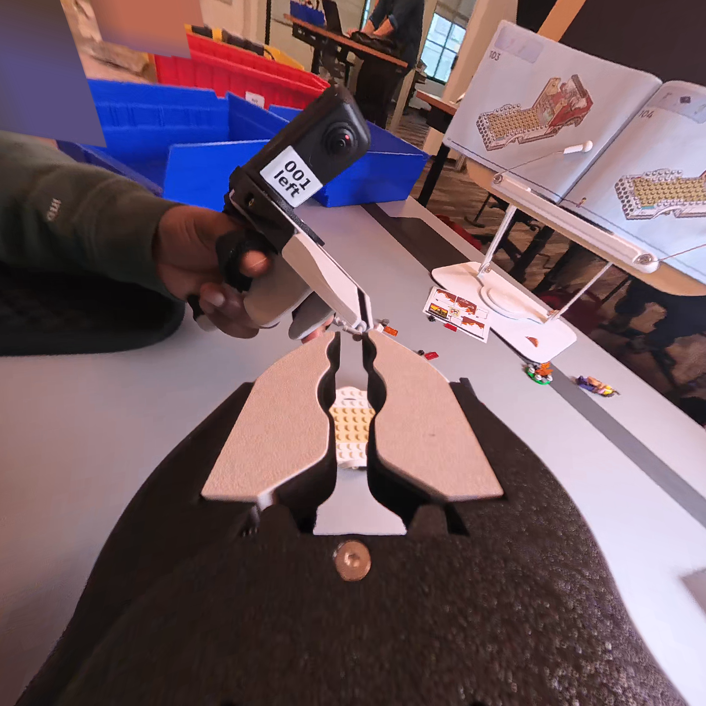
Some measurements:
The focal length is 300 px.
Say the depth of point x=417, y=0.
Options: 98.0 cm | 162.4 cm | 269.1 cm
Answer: 269.1 cm
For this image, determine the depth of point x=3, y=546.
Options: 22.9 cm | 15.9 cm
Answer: 15.9 cm
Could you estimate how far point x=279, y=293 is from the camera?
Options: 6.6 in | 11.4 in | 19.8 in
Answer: 6.6 in
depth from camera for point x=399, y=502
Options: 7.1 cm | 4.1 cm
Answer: 7.1 cm
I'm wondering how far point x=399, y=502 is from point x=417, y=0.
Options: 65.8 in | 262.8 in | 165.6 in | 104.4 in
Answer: 165.6 in
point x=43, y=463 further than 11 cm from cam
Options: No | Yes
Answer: Yes
